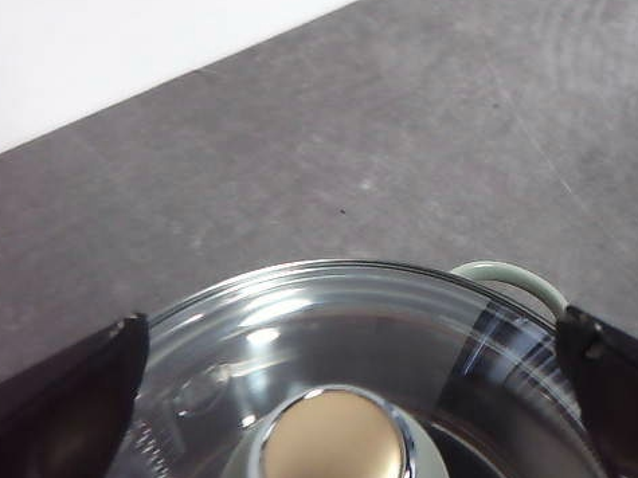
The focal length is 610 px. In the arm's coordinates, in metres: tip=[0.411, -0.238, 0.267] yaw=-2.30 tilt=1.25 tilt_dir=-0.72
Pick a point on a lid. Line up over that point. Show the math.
Lid: pixel (403, 345)
Where the gripper would land: (363, 464)
Error right in the picture ≈ 0.018 m
Error up in the picture ≈ 0.098 m
Picture right, in the arm's axes = (cos(yaw), sin(yaw)) = (cos(-2.30), sin(-2.30)) = (-0.666, -0.746)
Picture up, in the arm's axes = (-sin(yaw), cos(yaw)) = (0.746, -0.666)
Move = error right * picture right + error up * picture up = 0.018 * (-0.666, -0.746) + 0.098 * (0.746, -0.666) = (0.061, -0.079) m
Target = tip + move = (0.411, -0.238) + (0.061, -0.079) = (0.472, -0.317) m
Length of the move = sqrt(0.061^2 + (-0.079)^2) = 0.100 m
Lined up before moving (within 0.02 m)? 0.100 >= 0.02, so no
